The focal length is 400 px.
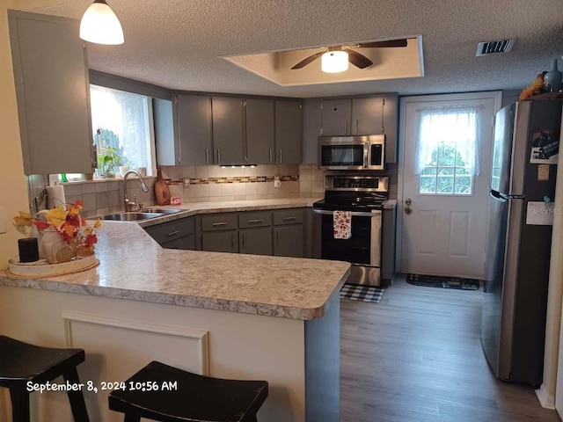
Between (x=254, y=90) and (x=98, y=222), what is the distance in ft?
8.76

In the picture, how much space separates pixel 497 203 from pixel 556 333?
0.79 metres

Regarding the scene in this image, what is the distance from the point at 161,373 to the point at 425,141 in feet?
12.8

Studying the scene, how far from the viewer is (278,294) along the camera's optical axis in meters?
1.27

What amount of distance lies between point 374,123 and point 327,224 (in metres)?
1.19

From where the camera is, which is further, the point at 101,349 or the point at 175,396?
the point at 101,349

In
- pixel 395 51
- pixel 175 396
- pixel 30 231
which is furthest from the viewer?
pixel 395 51

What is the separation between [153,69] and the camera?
302 centimetres

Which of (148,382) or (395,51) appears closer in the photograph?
(148,382)

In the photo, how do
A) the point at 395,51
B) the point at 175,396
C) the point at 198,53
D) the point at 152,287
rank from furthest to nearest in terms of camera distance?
1. the point at 395,51
2. the point at 198,53
3. the point at 152,287
4. the point at 175,396

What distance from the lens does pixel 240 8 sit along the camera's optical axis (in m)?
1.84

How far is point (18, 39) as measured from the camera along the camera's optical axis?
160 centimetres

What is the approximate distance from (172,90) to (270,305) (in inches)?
129

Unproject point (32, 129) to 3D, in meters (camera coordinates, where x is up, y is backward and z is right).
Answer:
(0.34, -1.67, -1.05)

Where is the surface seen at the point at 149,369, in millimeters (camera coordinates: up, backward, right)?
(-501, -1246, -418)

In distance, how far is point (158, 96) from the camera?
3766mm

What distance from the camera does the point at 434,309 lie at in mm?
3529

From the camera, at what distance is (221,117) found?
4168mm

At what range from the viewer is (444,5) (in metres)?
1.81

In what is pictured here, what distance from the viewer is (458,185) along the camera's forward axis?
4309 millimetres

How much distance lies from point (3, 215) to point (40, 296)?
375mm

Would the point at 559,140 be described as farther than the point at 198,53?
No

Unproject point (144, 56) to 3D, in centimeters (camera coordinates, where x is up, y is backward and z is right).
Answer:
(105, -268, -93)
